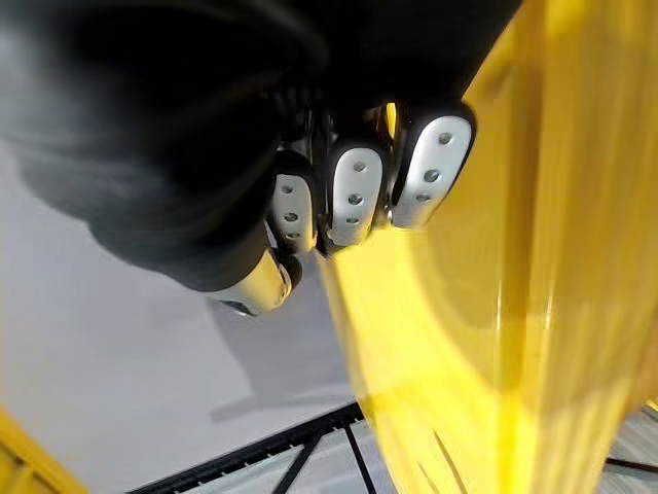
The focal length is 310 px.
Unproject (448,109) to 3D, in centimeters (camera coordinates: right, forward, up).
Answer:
(2.7, 6.7, 3.2)

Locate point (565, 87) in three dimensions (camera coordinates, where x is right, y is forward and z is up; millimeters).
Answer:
(83, 105, 59)

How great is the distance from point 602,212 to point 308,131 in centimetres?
12.9

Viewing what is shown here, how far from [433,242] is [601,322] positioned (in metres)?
0.089

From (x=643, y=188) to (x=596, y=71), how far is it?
0.058 m

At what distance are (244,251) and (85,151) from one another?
1.48 inches

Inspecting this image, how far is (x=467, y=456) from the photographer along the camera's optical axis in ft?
0.730

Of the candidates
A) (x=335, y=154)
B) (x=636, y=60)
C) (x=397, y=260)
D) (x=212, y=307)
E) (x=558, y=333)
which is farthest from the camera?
(x=212, y=307)

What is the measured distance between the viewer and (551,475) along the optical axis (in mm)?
191

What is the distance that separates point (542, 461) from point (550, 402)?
0.158ft

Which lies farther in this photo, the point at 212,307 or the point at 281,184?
the point at 212,307

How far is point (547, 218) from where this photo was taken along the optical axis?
0.125 m

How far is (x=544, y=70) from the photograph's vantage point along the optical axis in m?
0.104

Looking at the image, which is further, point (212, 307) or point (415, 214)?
point (212, 307)

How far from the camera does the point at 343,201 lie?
0.289ft

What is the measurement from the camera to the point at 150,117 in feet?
0.143

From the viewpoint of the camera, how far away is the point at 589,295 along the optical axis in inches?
5.62

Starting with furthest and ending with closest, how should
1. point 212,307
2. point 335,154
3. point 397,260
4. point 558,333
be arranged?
point 212,307 > point 397,260 > point 558,333 > point 335,154

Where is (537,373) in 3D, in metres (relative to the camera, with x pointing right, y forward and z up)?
(0.108, 0.156, -0.057)

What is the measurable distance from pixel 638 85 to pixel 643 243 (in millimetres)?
71

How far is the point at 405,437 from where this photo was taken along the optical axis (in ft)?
1.050

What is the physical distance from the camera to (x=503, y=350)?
15.7 cm
